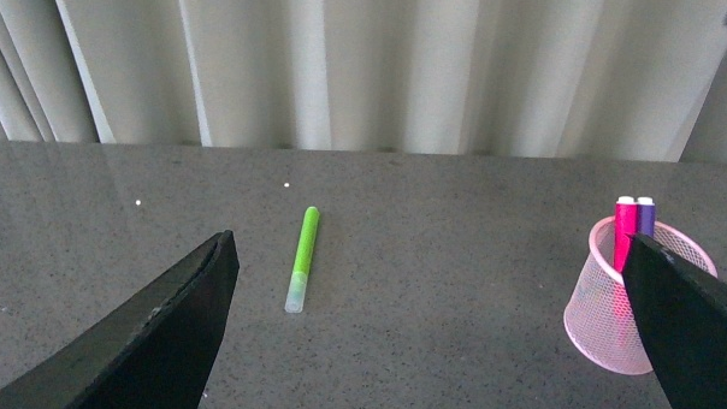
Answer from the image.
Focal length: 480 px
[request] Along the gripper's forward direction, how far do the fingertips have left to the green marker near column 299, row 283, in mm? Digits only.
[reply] 246
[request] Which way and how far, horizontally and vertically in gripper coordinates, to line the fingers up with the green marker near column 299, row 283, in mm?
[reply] left 85 and down 258
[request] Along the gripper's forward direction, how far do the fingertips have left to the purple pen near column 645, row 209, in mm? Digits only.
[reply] 206
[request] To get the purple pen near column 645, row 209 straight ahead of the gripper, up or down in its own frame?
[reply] down
